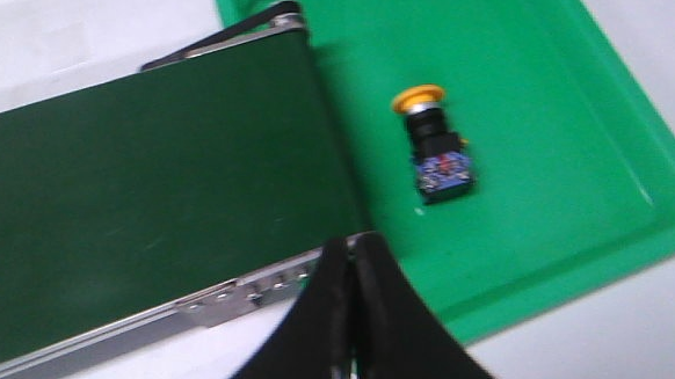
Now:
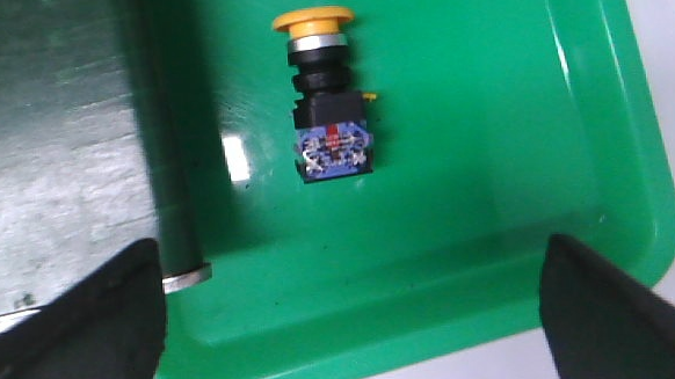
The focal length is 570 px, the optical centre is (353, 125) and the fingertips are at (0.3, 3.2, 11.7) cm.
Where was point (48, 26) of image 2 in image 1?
[276, 100]
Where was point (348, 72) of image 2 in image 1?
[446, 126]
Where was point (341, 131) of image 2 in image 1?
[449, 157]
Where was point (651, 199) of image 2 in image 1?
out of view
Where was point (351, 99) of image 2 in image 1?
[451, 138]
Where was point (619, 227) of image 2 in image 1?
[667, 203]
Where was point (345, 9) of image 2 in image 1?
[437, 86]
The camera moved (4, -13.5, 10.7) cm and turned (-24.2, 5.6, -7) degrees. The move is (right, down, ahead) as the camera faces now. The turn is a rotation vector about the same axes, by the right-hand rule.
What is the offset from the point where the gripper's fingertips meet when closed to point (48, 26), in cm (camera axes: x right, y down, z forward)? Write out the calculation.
Match in image 1: (276, 100)
Lens distortion: small
Corrected for the turn = (276, 100) rotated by (24.2, -5.6, 7) degrees = (225, -180)
Shift in y = -180 - 26 = -206 px
Pixels from centre = -180 - 125 = -305 px
Depth = (focal length · move down - pixels from centre · move ahead) / shift = (570 · (-13.5) - (-305) · 10.7) / (-206) = (-7695 - (-3263.5)) / (-206) = -4431.5 / (-206) = 21.5 cm
Right of the camera ≈ -11.3 cm
Down from the camera ≈ -3.7 cm
From the fingertips = (right, down, depth) - fingertips = (-11.3, -3.7, 21.5) - (0.3, 3.2, 11.7) = (-11.6, -6.9, 9.8) cm
Would closing now pinch that exact spot? no
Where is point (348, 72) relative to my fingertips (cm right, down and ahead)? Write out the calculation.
Match in image 1: (446, 126)
Lens distortion: small
Corrected for the turn = (446, 126) rotated by (24.2, -5.6, 7) degrees = (409, -119)
Shift in y = -119 - 72 = -191 px
Pixels from centre = -119 - 125 = -244 px
Depth = (focal length · move down - pixels from centre · move ahead) / shift = (570 · (-13.5) - (-244) · 10.7) / (-191) = (-7695 - (-2610.8)) / (-191) = -5084.2 / (-191) = 26.6 cm
Right of the camera = (x - centre x) · depth / focal length = (348 - 353) · 26.6 / 570 = -0.2 cm
Down from the camera = (y - centre y) · depth / focal length = (72 - 125) · 26.6 / 570 = -2.5 cm
From the fingertips = (right, down, depth) - fingertips = (-0.2, -2.5, 26.6) - (0.3, 3.2, 11.7) = (-0.5, -5.7, 14.9) cm
Would closing now pinch that exact spot? no
